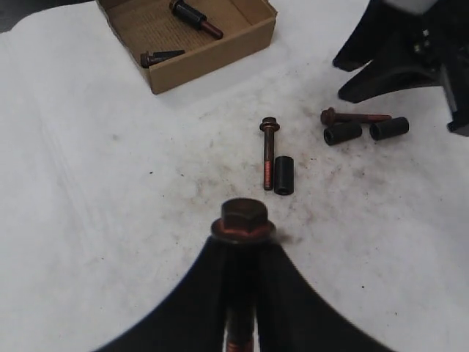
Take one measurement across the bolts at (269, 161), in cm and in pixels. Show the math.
Physical size ≈ 7.4 cm
Opposite edges: (269, 117), (269, 190)
Size in pixels = 190 - 117 = 73 px
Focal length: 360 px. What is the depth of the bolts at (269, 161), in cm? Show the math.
Depth = focal length * physical size / size in pixels = 360 * 7.4 / 73 = 36.5 cm
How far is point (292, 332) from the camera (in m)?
0.066
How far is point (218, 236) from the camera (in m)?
0.111
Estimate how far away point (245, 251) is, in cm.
10.6
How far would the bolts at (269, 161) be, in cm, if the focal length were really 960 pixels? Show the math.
Depth = focal length * physical size / size in pixels = 960 * 7.4 / 73 = 97.3 cm
